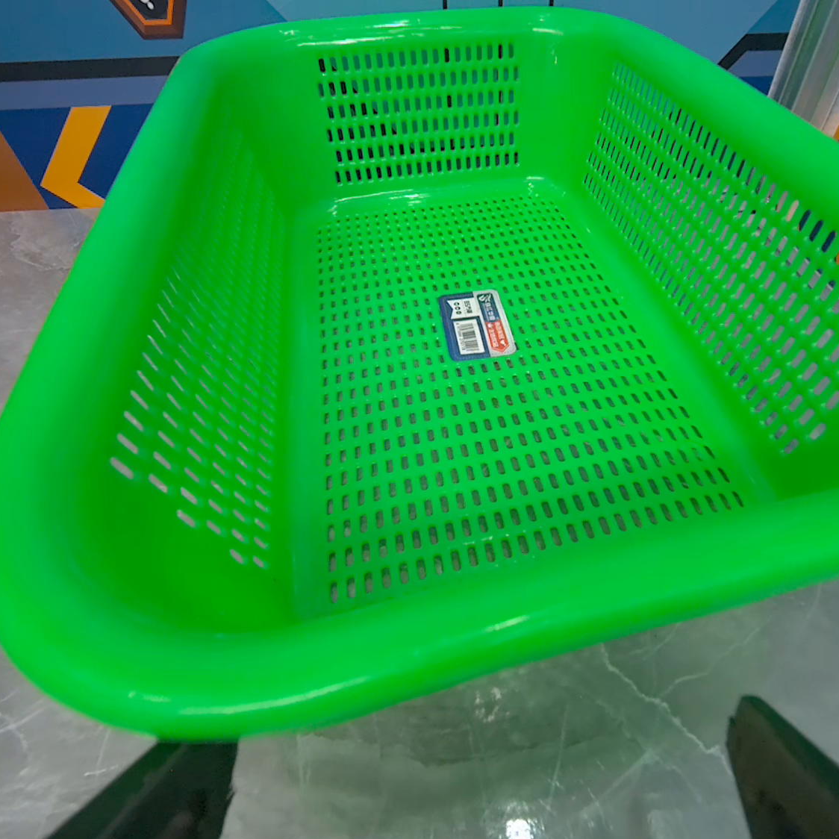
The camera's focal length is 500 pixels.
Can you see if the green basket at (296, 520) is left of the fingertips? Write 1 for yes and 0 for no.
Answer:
1
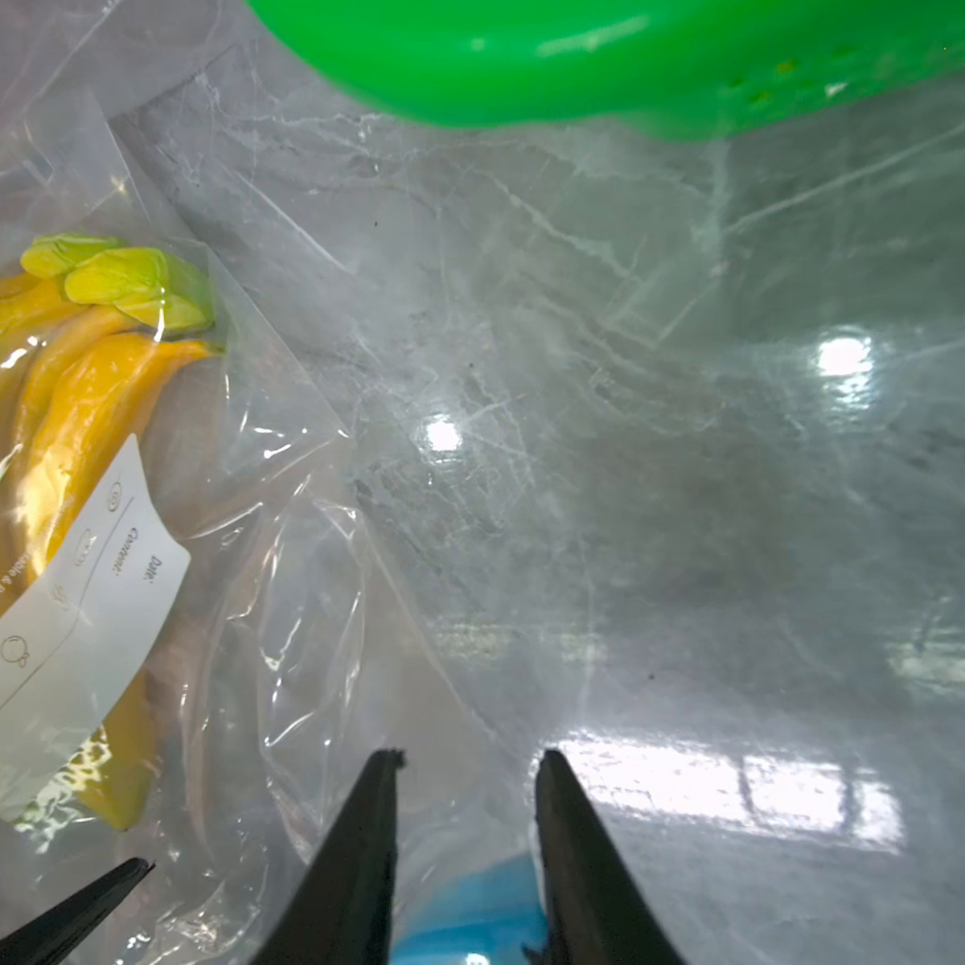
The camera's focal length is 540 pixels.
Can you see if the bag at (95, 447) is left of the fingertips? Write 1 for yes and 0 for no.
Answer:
1
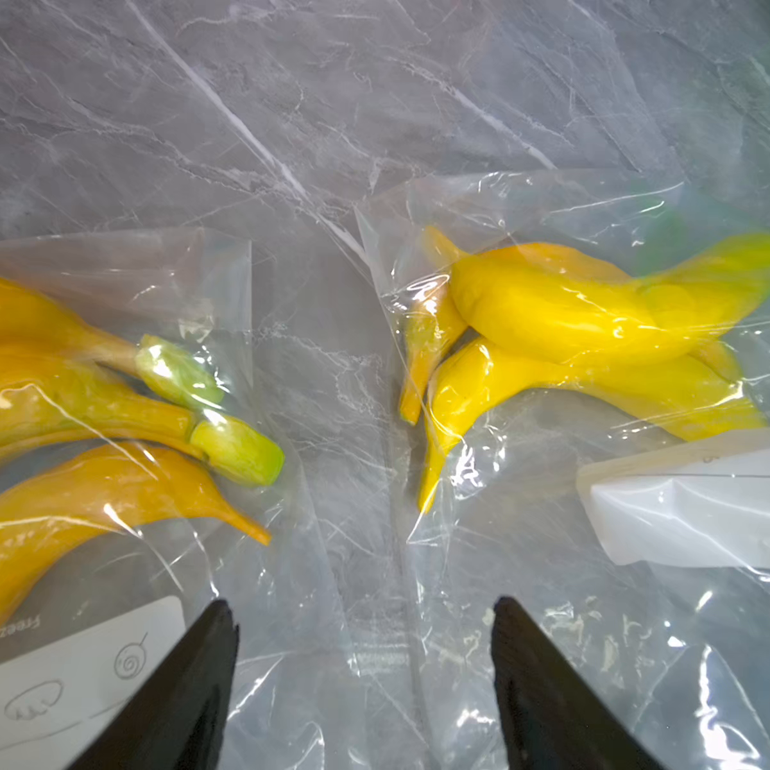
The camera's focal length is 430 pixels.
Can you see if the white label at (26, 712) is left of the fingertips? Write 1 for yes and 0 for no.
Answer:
1
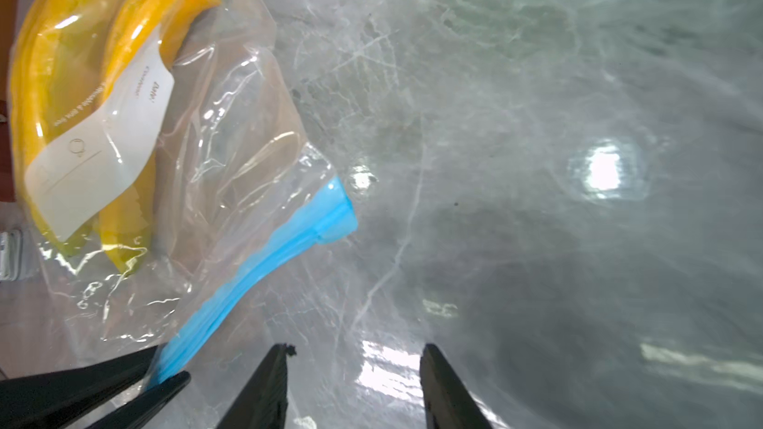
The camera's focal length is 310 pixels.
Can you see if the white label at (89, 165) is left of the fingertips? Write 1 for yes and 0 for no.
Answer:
1
